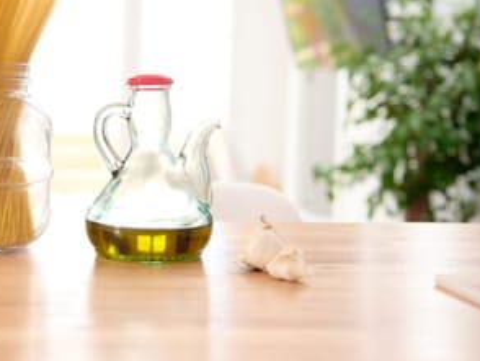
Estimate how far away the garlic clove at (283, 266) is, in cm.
78.2
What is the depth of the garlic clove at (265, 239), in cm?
81.3
